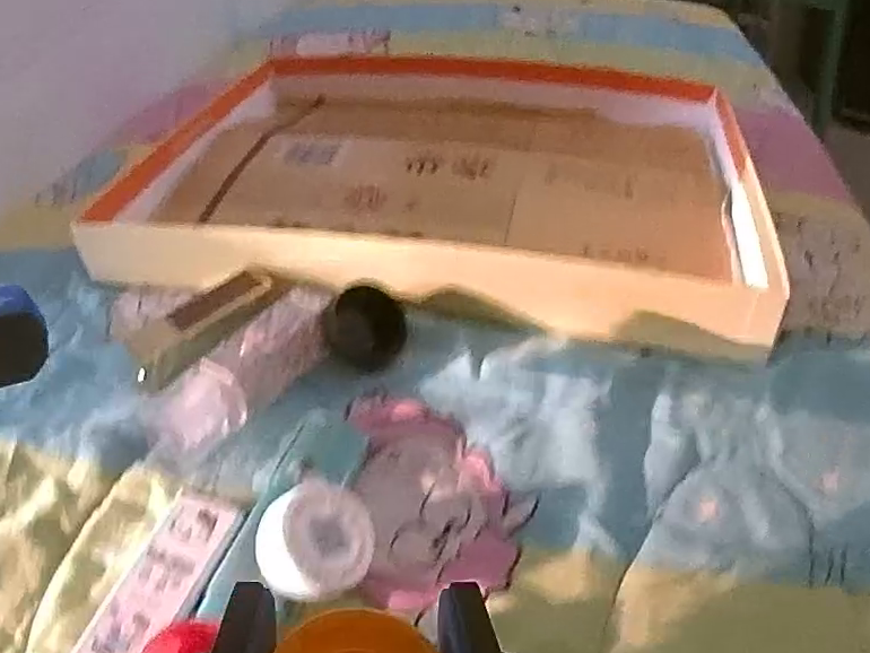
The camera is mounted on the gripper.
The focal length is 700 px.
If the image were mistakenly rotated 180 degrees, which side of centre would the Hello Kitty box seen at x=148, y=609 land on, right or left? Answer: Right.
Would the Hello Kitty box seen at x=148, y=609 get closer to the centre if the camera's view shifted left? Answer: Yes.
